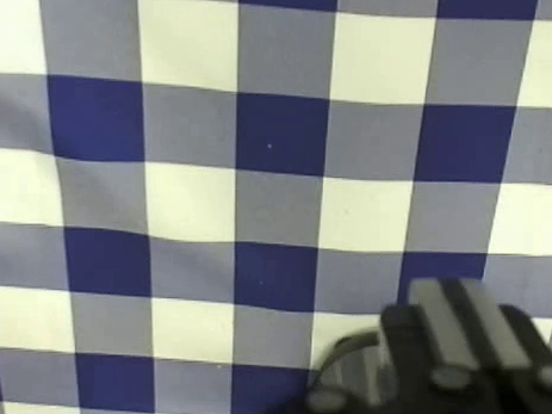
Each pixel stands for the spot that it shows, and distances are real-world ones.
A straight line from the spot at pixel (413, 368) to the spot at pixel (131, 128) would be 29.9 centimeters long.
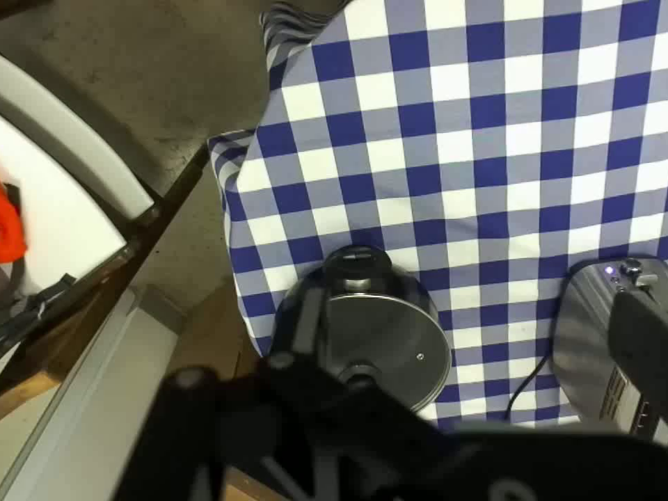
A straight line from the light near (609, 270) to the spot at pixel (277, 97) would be 50.9 centimeters long.
